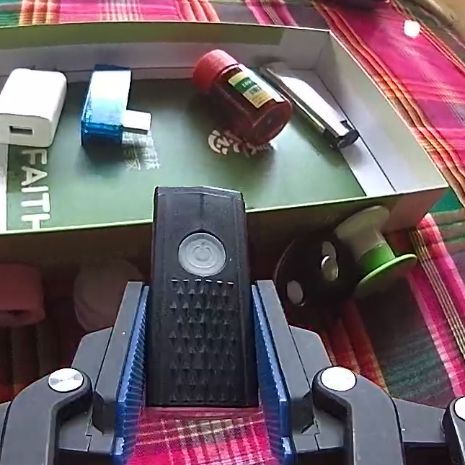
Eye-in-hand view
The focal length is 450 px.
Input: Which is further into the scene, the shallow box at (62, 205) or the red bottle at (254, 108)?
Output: red bottle
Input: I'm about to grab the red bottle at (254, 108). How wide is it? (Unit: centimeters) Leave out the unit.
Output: 2.8
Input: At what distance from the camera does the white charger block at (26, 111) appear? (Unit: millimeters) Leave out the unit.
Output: 204
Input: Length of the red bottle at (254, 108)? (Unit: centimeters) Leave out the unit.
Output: 6.1
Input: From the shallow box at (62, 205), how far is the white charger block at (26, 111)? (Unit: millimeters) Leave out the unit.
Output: 51
